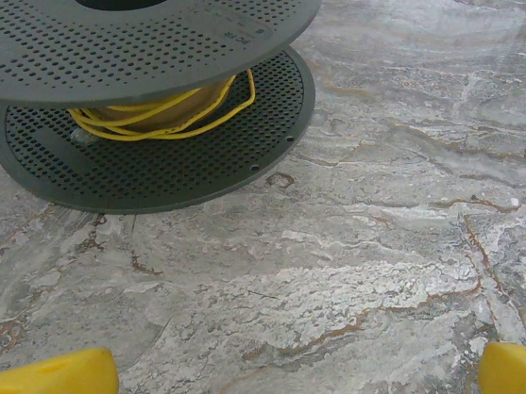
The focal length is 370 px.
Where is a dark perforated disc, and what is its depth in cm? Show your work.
Pixel: (106, 176)
Edge pixels: (8, 172), (311, 113)
Size in pixels = sqrt((311 - 8)^2 + (172 - 113)^2) = 309 px
True size: about 17.2 cm
Depth = focal length * true size / size in pixels = 370 * 17.2 / 309 = 20.6 cm
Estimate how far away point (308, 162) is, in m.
0.207
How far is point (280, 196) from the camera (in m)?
0.192
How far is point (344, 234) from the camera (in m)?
0.179
